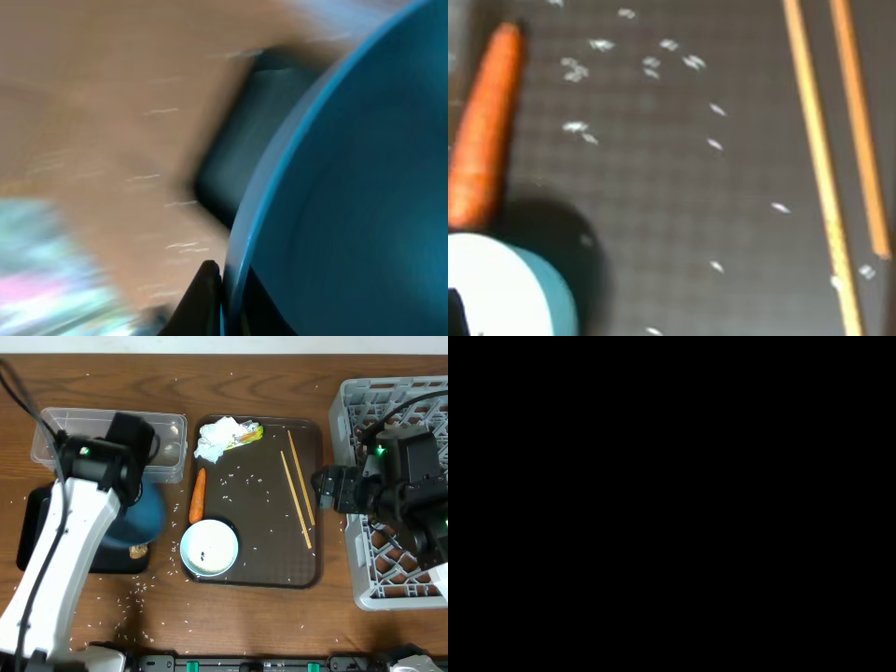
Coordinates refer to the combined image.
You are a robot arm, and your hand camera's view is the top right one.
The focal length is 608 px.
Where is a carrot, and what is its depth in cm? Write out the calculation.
Pixel: (478, 129)
Edge pixels: (462, 121), (509, 131)
Span in the image = √((509 − 462)² + (131 − 121)²) = 48 px
True span ≈ 2.9 cm
Distance = focal length × true span / span in the image = 608 × 2.9 / 48 = 36.7 cm
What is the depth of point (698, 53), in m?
0.37
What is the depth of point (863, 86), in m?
0.34
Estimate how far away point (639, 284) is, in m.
0.36
